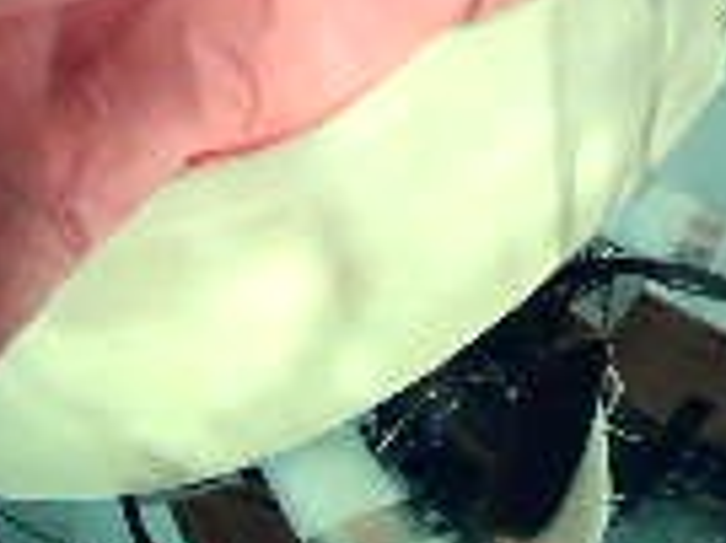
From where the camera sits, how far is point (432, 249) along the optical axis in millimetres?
283

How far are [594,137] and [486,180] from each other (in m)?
0.14

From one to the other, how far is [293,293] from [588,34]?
0.872ft

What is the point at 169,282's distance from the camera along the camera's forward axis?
0.20m

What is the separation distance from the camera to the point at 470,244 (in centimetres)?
30.4

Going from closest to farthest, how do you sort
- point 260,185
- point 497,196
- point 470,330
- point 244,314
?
point 260,185
point 244,314
point 497,196
point 470,330

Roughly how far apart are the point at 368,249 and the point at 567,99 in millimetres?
181

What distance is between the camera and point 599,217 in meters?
0.41

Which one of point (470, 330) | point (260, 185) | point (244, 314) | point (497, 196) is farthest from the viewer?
point (470, 330)

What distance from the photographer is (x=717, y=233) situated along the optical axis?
391mm

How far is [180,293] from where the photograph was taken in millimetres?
212

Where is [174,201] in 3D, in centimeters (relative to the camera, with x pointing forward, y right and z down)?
(17.7, -8.0, -2.2)

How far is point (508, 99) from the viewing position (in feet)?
0.77

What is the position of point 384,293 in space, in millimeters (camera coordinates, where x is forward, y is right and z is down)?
(286, 13, 14)

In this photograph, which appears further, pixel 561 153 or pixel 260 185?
pixel 561 153

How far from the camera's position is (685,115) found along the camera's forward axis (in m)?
0.45

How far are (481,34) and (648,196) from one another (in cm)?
38.5

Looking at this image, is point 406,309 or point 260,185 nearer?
point 260,185

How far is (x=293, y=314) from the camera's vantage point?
0.26 m

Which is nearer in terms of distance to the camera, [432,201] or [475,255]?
[432,201]

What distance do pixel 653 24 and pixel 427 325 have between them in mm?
340

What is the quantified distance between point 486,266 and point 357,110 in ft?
0.62

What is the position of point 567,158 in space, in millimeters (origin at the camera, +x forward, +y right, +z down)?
(312, 165, -77)
